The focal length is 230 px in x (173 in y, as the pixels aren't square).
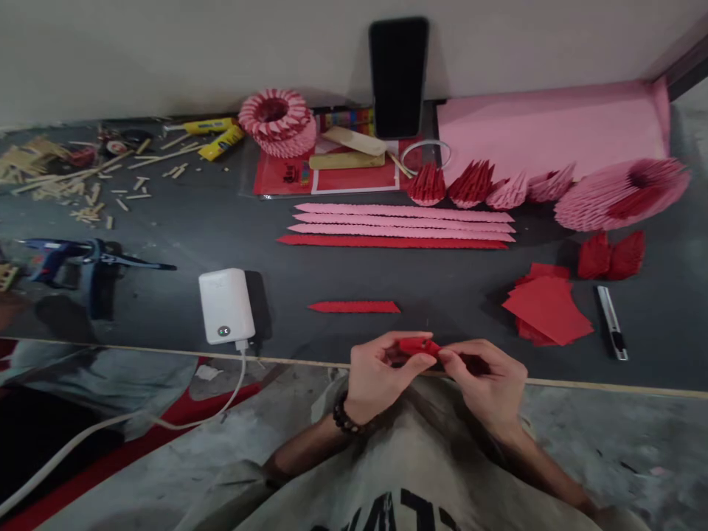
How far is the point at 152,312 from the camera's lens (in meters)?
0.464

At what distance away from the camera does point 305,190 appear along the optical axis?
429 mm

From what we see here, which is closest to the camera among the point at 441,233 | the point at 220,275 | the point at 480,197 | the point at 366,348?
the point at 366,348

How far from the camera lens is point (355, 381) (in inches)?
10.44

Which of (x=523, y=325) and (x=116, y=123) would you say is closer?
(x=523, y=325)

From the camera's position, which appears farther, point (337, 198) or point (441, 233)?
point (337, 198)

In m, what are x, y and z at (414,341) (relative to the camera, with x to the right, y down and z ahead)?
(0.073, 0.119, 0.267)

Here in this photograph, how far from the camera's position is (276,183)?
44.4 centimetres

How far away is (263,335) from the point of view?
1.288 feet

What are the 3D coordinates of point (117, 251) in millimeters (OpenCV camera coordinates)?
(-454, -34, 498)

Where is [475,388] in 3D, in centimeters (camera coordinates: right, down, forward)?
(13.2, 17.6, 23.5)

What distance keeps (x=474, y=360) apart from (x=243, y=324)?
341mm

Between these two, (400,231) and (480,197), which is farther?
(400,231)

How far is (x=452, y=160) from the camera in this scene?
0.381m

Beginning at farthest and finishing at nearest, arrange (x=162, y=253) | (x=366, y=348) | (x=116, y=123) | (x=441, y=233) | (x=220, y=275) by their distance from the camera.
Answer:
(x=116, y=123) → (x=162, y=253) → (x=220, y=275) → (x=441, y=233) → (x=366, y=348)

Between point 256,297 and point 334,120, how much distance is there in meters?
0.444

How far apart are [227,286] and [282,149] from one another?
324mm

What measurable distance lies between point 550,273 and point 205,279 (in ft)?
1.762

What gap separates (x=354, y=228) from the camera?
15.41 inches

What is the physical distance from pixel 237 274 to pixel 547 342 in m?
0.481

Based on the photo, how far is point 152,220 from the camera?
0.492m

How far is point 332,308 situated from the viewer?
368 millimetres

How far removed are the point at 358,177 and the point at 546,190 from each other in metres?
0.284
